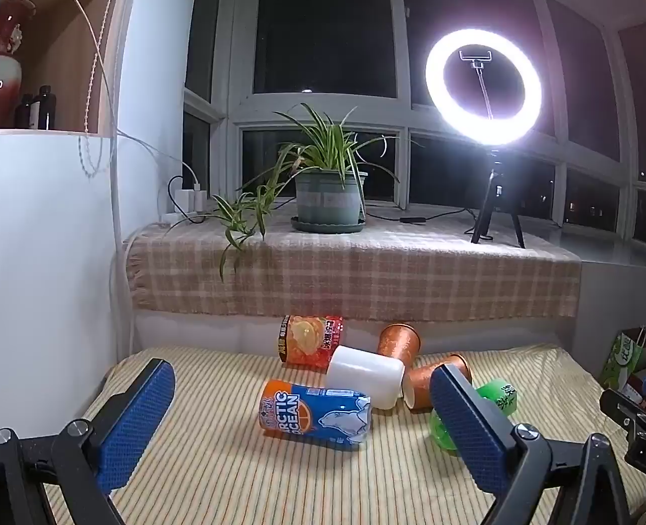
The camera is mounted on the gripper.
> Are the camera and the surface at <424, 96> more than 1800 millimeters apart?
No
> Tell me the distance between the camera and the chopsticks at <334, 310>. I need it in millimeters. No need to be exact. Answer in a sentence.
I can't see the chopsticks here.
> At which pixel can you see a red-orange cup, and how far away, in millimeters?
<309, 340>, 450 millimeters
